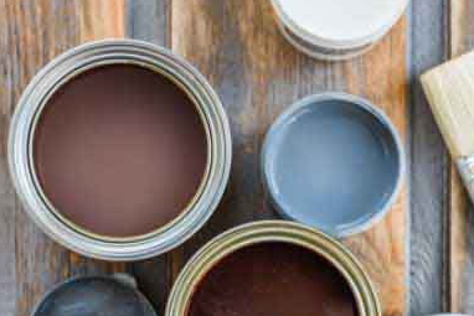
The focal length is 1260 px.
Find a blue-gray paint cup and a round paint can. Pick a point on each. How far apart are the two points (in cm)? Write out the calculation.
Blue-gray paint cup: at (333, 164), depth: about 52.4 cm
Round paint can: at (120, 149), depth: about 49.7 cm
Gap in the image plane: about 8.5 cm
Depth gap = 52.4 - 49.7 = 2.7 cm
Straight-line distance = sqrt(gap in the image plane^2 + depth gap^2) = sqrt(8.5^2 + 2.7^2) = 8.9 cm
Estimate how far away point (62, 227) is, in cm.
48.4
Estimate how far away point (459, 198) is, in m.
0.542
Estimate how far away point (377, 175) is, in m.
0.524
